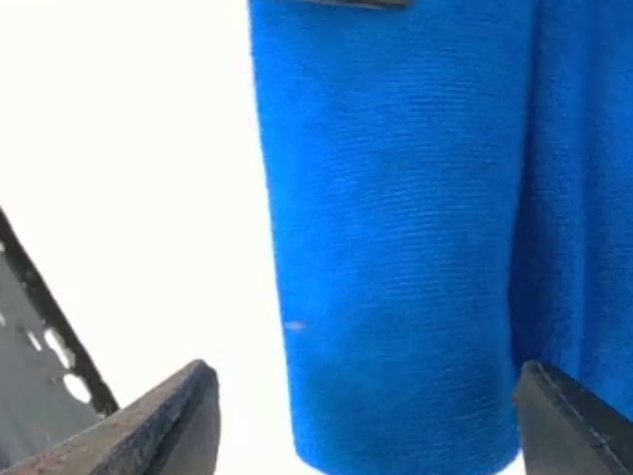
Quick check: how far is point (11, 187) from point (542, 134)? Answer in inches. roughly 8 inches
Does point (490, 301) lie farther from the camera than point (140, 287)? no
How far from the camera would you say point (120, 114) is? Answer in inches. roughly 10 inches
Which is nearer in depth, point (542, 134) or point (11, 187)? point (542, 134)
